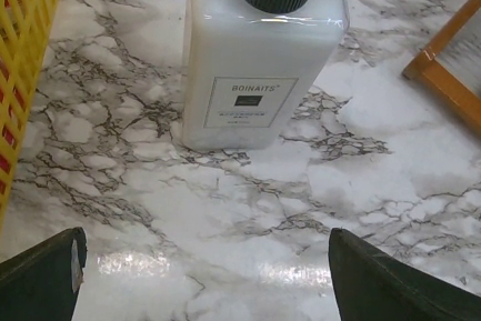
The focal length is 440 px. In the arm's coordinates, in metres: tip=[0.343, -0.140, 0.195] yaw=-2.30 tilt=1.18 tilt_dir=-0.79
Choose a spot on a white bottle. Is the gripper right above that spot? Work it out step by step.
White bottle: at (267, 9)
Going straight down, the gripper lands at: (178, 284)
Error right in the picture ≈ 0.028 m
Error up in the picture ≈ 0.105 m
Picture right, in the arm's axes = (cos(yaw), sin(yaw)) = (cos(-2.30), sin(-2.30)) = (-0.666, -0.746)
Picture up, in the arm's axes = (-sin(yaw), cos(yaw)) = (0.746, -0.666)
Move = error right × picture right + error up × picture up = 0.028 × (-0.666, -0.746) + 0.105 × (0.746, -0.666) = (0.060, -0.091) m
New position = tip + move = (0.343, -0.140) + (0.060, -0.091) = (0.403, -0.231) m
Length of the move = √(0.060² + (-0.091)²) = 0.109 m
Lined up (within 0.02 m)? 0.109 ≥ 0.02, so no
